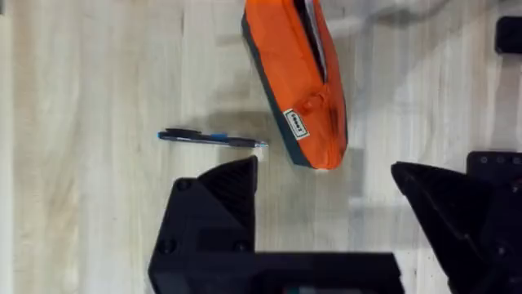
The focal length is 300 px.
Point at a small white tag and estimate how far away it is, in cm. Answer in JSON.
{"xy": [294, 119], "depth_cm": 34.6}
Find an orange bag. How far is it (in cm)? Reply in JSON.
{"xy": [285, 29], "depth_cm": 30.4}
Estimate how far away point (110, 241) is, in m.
0.40
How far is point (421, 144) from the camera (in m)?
0.39
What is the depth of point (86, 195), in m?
0.40
